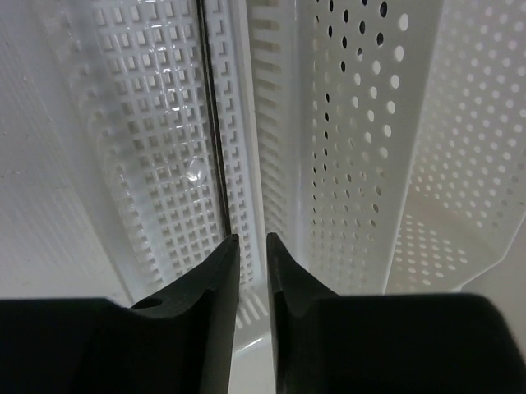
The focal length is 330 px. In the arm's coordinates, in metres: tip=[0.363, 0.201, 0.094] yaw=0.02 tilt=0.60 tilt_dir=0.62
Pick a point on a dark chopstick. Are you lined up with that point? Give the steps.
Dark chopstick: pixel (214, 139)
Where the gripper would land, going straight down: (204, 185)
Offset right in the picture ~ 0.010 m
Offset up in the picture ~ 0.028 m
Picture right, in the arm's axes = (cos(yaw), sin(yaw)) = (cos(0.02), sin(0.02)) = (1.000, 0.020)
Picture up, in the arm's axes = (-sin(yaw), cos(yaw)) = (-0.020, 1.000)
Move = offset right * picture right + offset up * picture up = 0.010 * (1.000, 0.020) + 0.028 * (-0.020, 1.000) = (0.009, 0.028) m
Goal = tip + move = (0.363, 0.201) + (0.009, 0.028) = (0.372, 0.229) m
Length of the move = sqrt(0.009**2 + 0.028**2) = 0.029 m
Lined up (within 0.02 m)? 0.029 >= 0.02, so no
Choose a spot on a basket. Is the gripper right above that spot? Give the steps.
Basket: pixel (157, 123)
Where the gripper would land, going straight down: (204, 185)
Offset right in the picture ~ -0.020 m
Offset up in the picture ~ 0.041 m
Picture right, in the arm's axes = (cos(yaw), sin(yaw)) = (cos(0.02), sin(0.02)) = (1.000, 0.020)
Picture up, in the arm's axes = (-sin(yaw), cos(yaw)) = (-0.020, 1.000)
Move = offset right * picture right + offset up * picture up = -0.020 * (1.000, 0.020) + 0.041 * (-0.020, 1.000) = (-0.021, 0.041) m
Goal = tip + move = (0.363, 0.201) + (-0.021, 0.041) = (0.342, 0.242) m
Length of the move = sqrt((-0.021)**2 + 0.041**2) = 0.046 m
Lined up (within 0.02 m)? 0.046 >= 0.02, so no
